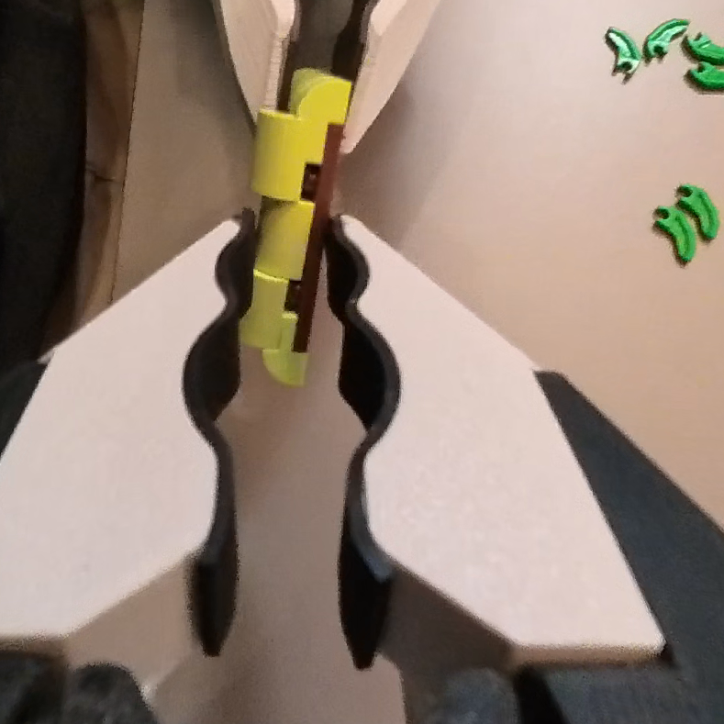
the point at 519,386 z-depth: 9.4 cm.
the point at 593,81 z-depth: 25.0 cm.
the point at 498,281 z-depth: 23.7 cm.
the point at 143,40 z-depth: 25.2 cm.
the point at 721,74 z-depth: 24.6 cm.
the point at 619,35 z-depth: 24.9 cm.
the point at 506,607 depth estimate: 7.0 cm.
